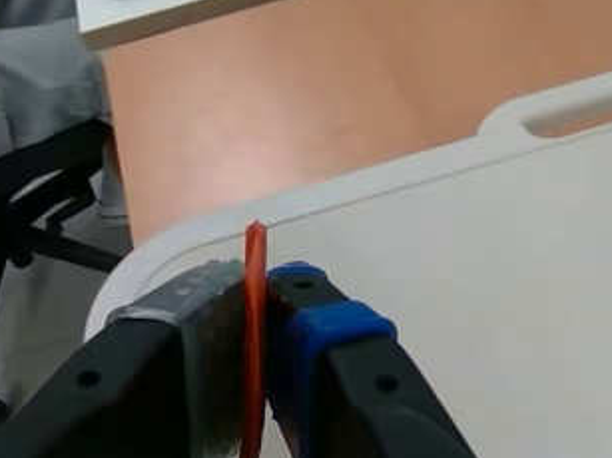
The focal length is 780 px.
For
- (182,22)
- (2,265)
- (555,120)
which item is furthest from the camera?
(2,265)

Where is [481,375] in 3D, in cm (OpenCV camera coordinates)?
(6.9, 5.7, 30.0)

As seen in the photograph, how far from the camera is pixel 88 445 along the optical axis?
0.081 metres

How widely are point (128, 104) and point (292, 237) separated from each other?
0.472m

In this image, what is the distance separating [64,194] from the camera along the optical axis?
147.3 centimetres

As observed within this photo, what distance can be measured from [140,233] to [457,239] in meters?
0.387

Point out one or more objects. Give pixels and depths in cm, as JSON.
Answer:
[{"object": "orange handle", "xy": [254, 379], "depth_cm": 11.9}]

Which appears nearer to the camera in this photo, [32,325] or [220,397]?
[220,397]

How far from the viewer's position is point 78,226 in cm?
158.0

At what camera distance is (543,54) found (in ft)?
2.363

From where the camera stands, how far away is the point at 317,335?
0.324 ft

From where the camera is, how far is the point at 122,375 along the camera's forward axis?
0.090m

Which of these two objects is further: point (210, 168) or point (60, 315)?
point (60, 315)

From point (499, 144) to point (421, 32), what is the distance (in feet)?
1.400

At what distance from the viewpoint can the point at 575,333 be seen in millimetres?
305

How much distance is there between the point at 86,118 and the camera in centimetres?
111.4

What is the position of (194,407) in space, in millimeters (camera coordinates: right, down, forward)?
(-15, 24, 106)

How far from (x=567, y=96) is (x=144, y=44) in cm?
54.2
